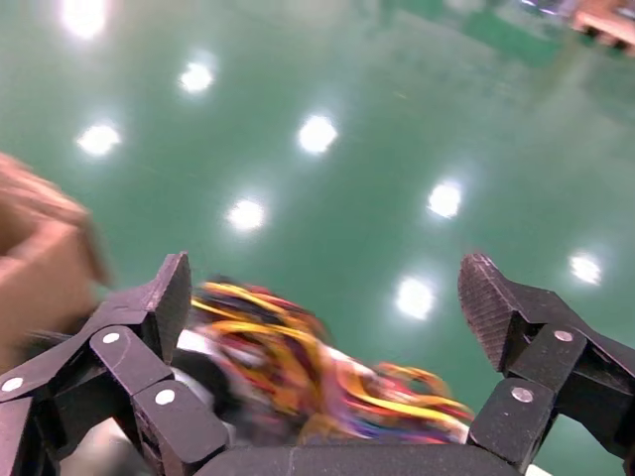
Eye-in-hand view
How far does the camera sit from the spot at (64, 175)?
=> approximately 1.57 m
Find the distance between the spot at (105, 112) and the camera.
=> approximately 1.85 m
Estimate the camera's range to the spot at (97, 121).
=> approximately 1.81 m
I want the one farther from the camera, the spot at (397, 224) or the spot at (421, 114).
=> the spot at (421, 114)
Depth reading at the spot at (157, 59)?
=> approximately 2.23 m
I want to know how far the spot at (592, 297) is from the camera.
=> approximately 2.10 m
